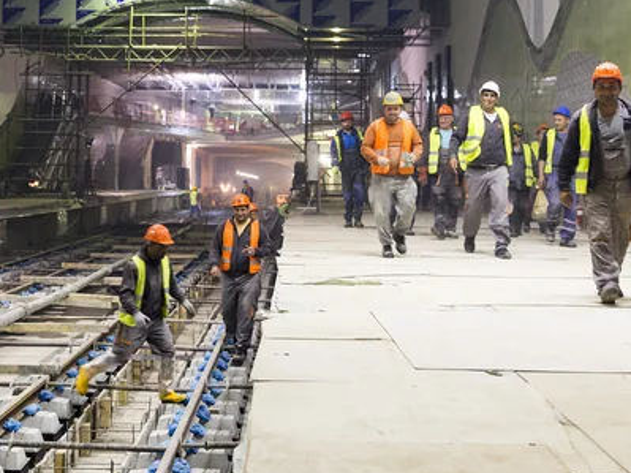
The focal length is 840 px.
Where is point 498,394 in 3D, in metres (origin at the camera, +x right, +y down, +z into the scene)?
(0.66, 0.57, 3.04)

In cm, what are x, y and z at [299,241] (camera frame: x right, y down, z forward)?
(-19, 6, 1003)

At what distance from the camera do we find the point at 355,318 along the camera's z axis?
15.3 ft

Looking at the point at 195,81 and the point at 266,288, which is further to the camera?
the point at 195,81

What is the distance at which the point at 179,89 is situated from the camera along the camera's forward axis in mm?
39618

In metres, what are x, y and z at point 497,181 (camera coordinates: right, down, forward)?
(1.70, -0.52, 7.88)

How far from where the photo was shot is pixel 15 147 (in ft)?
80.9

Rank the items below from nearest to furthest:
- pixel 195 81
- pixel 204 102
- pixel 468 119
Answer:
pixel 468 119 → pixel 195 81 → pixel 204 102

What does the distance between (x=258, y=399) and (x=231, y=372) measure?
117 inches

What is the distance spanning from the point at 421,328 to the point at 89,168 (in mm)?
24258

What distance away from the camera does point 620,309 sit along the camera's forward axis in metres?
4.99

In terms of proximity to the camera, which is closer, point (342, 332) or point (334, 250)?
point (342, 332)

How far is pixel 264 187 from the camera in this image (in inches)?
2323

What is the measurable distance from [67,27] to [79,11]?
69 centimetres

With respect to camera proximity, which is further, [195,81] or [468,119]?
[195,81]

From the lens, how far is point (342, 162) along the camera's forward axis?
12172 millimetres

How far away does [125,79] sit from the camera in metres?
36.9

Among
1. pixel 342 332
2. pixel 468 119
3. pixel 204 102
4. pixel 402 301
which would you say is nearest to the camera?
pixel 342 332

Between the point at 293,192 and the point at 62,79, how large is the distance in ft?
37.5

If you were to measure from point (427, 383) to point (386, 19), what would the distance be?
62.6 feet

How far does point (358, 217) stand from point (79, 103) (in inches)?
601

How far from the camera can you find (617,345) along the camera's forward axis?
3.90 metres

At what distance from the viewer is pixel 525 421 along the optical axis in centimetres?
273
